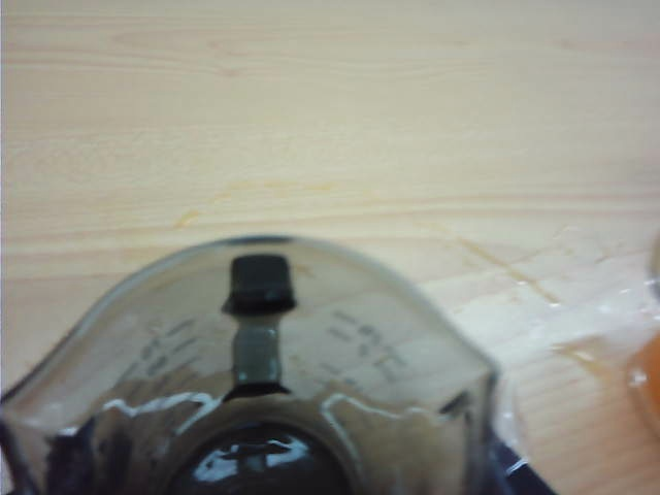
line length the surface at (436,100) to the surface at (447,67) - 5 cm
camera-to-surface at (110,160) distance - 18 cm
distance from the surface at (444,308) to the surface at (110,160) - 14 cm
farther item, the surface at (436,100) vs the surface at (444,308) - The surface at (436,100)
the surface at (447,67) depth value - 29 cm
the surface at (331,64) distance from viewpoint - 27 cm
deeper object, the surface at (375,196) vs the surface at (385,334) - The surface at (375,196)
